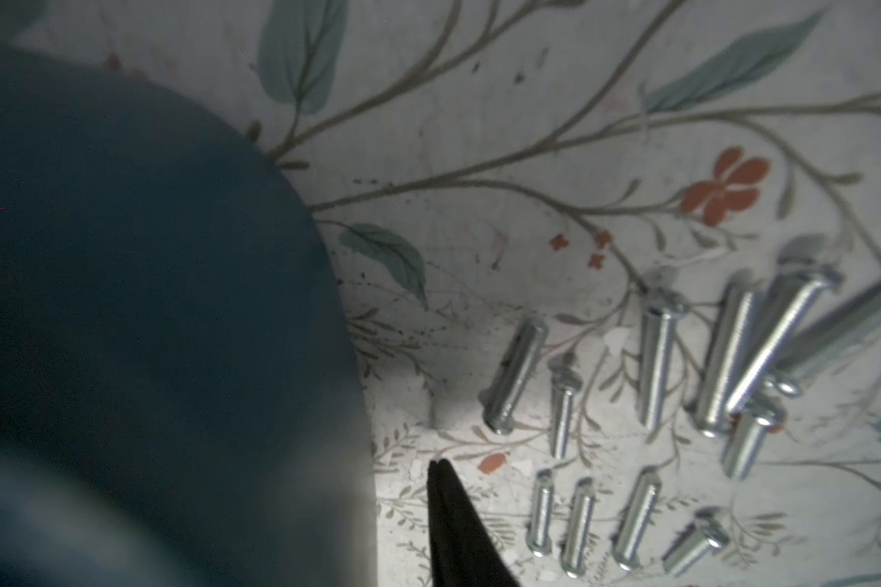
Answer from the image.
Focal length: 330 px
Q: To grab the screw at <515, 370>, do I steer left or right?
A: right
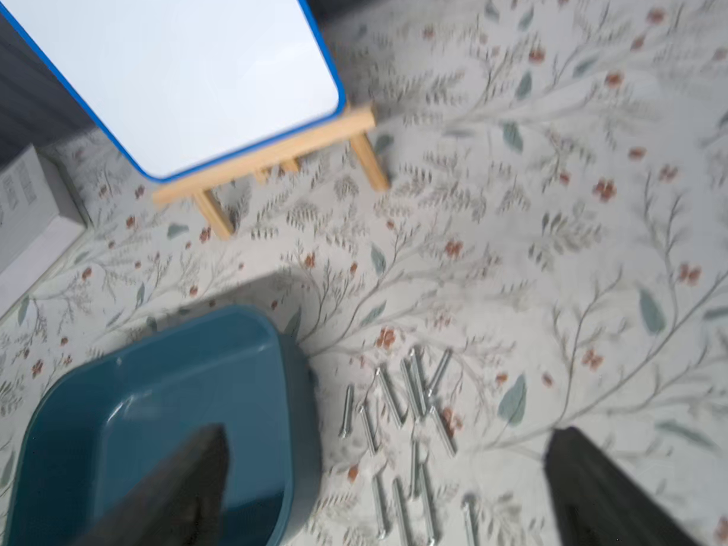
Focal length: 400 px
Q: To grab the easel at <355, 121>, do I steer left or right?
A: left
